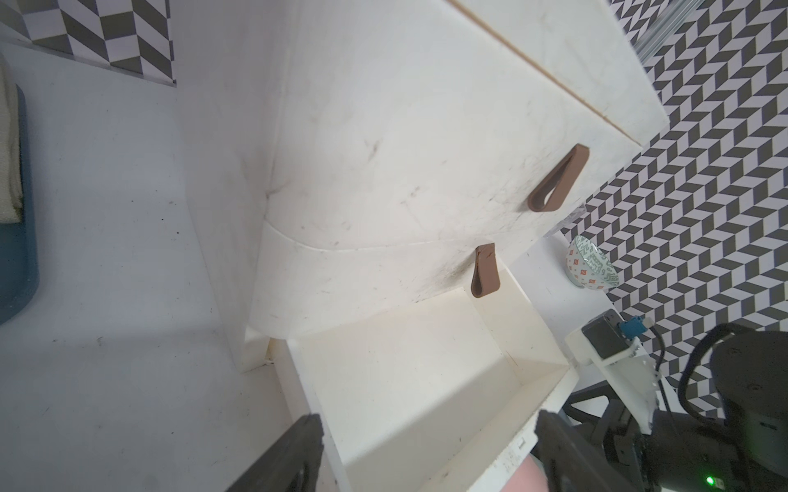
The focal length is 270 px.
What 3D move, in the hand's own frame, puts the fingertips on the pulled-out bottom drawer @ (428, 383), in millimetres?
right by 10 mm, then down by 128 mm, then forward by 126 mm
